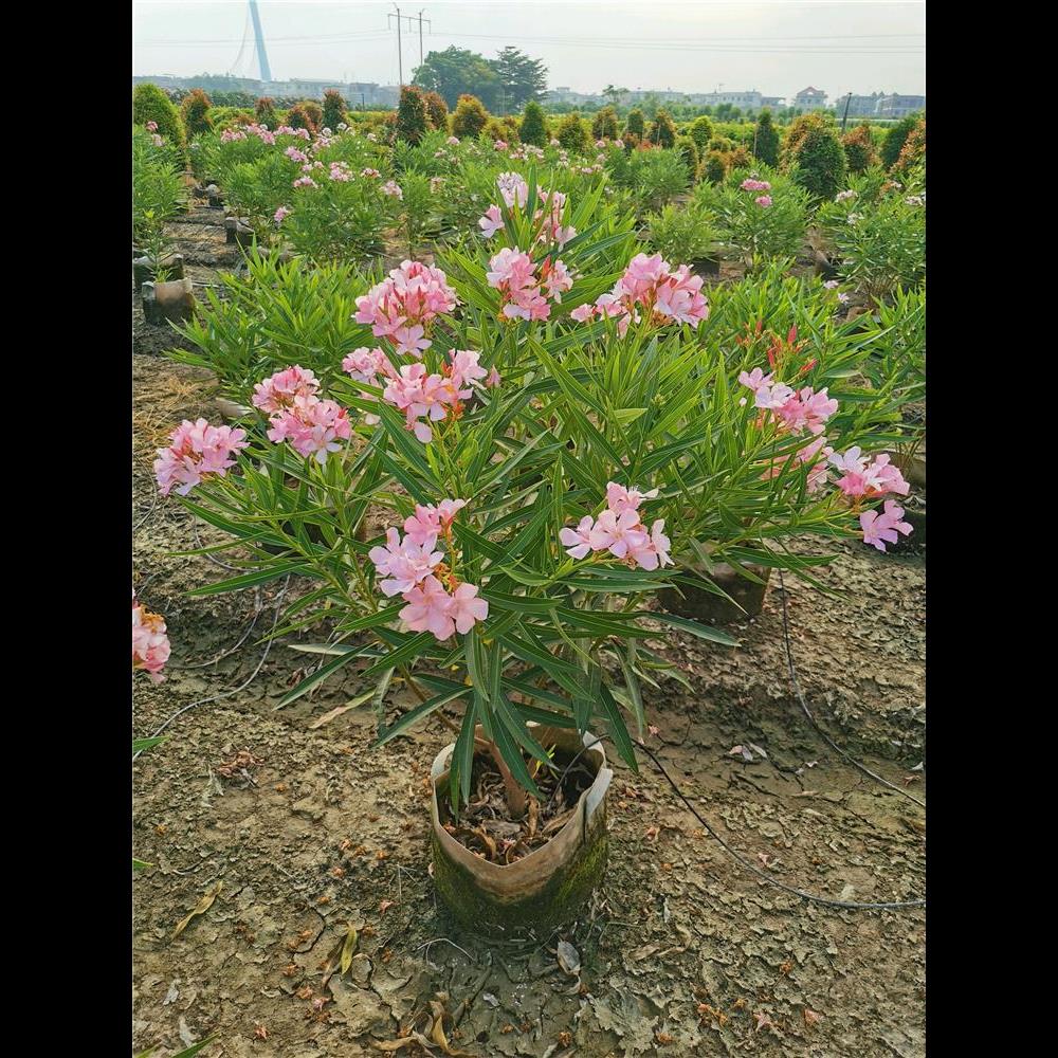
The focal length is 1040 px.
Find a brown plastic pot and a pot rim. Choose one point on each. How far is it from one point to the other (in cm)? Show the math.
Brown plastic pot: pixel (535, 872), depth ≈ 153.7 cm
Pot rim: pixel (540, 854), depth ≈ 152.7 cm
Offset across the image ≈ 3.0 cm
Depth offset = 153.7 - 152.7 = 1.0 cm
Distance = √(offset across the image² + depth offset²) = √(3.0² + 1.0²) = 3.2 cm
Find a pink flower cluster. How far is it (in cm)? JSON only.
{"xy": [651, 295], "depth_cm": 154.7}
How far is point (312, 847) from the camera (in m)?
1.775
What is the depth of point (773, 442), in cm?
147.1
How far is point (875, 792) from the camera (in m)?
1.930
